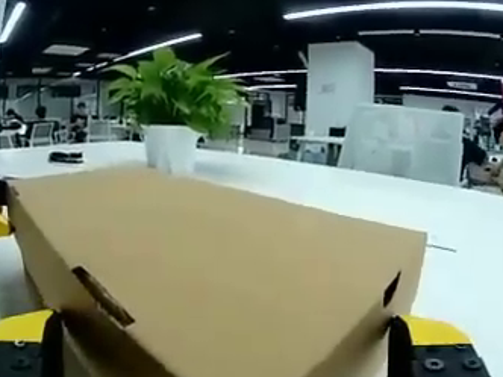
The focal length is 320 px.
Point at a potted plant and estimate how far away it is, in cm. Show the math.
Pixel: (174, 97)
Opposite edges: (139, 126), (224, 77)
Size in the image = sqrt((224 - 139)^2 + (126 - 77)^2) = 98 px
Physical size: about 26.2 cm
Depth = focal length * physical size / size in the image = 320 * 26.2 / 98 = 85.6 cm
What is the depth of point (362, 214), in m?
0.514
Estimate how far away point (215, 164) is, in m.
1.083
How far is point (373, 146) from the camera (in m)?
1.053
